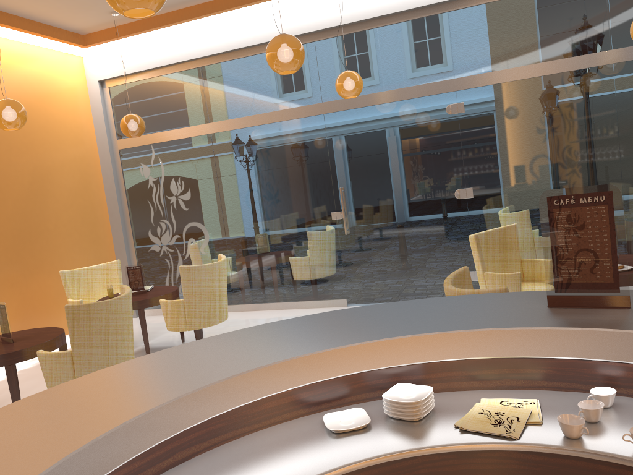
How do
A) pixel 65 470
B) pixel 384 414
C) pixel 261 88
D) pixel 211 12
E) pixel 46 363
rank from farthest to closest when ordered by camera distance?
pixel 261 88 > pixel 211 12 > pixel 46 363 > pixel 384 414 > pixel 65 470

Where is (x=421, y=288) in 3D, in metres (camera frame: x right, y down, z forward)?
(1.31, 0.64, 6.84)

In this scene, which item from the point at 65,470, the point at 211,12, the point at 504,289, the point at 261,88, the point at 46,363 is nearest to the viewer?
the point at 65,470

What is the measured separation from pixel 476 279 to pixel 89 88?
601 cm

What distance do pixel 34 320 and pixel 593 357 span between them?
263 inches

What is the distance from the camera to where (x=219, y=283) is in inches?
220

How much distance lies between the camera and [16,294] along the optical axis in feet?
21.4

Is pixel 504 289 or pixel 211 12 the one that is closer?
pixel 504 289

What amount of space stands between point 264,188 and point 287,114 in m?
1.03

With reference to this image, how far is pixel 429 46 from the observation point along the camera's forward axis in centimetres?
642

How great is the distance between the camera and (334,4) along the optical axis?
21.8ft

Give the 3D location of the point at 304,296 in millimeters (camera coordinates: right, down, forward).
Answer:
(-162, 794, 7370)

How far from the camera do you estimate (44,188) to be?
23.1ft

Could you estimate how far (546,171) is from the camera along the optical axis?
6192 millimetres

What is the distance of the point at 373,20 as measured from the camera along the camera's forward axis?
6578mm

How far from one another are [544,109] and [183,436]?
5.67 meters

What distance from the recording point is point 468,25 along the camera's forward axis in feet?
20.5

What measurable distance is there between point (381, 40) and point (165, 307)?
398 centimetres

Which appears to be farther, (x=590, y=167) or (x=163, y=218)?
(x=163, y=218)

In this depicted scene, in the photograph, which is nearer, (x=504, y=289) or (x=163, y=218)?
(x=504, y=289)

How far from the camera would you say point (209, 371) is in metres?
1.72

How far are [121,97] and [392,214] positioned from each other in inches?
168

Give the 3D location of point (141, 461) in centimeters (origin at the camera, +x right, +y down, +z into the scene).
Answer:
(-52, 66, 163)
